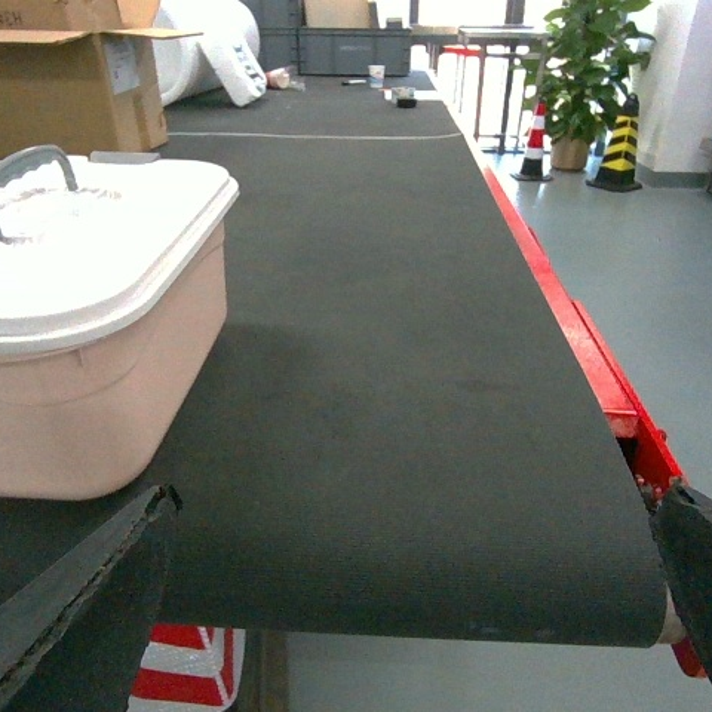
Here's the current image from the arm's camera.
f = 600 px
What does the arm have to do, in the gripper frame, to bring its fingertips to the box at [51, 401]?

187 millimetres left, 114 millimetres down, 202 millimetres forward.

